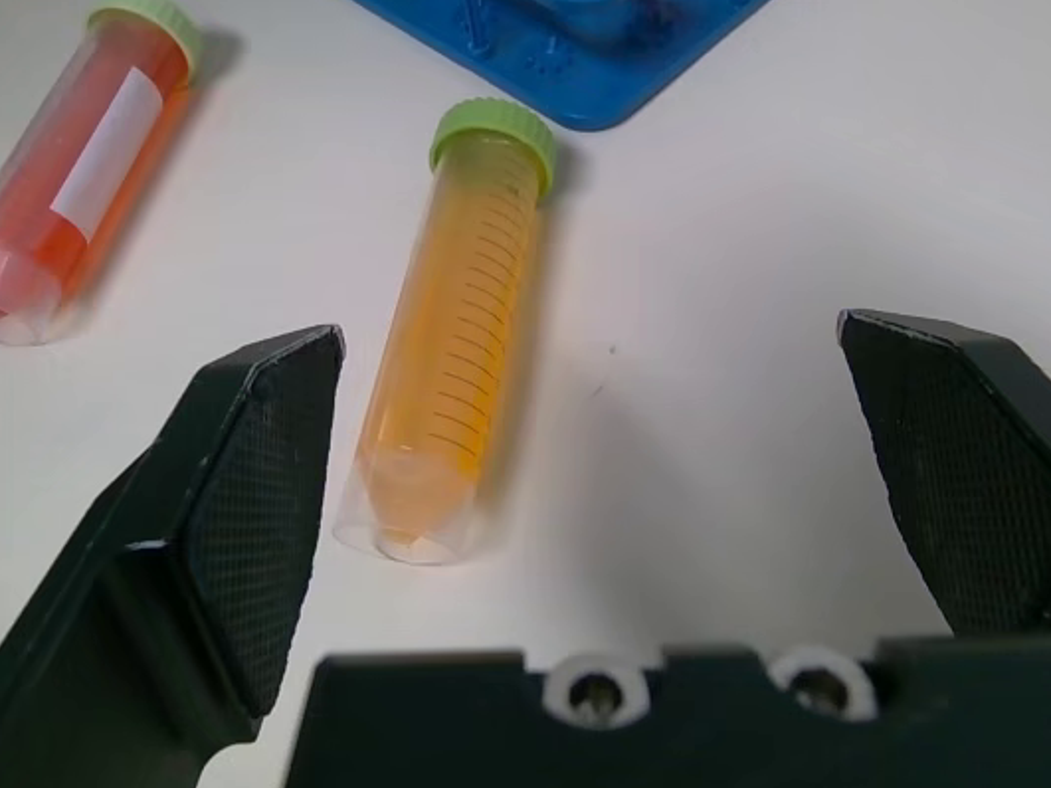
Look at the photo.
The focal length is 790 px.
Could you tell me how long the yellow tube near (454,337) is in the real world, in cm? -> Around 11.7 centimetres, longest side.
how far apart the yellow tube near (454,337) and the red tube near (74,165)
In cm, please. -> roughly 12.7 centimetres
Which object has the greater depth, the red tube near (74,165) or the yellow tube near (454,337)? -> Probably the red tube.
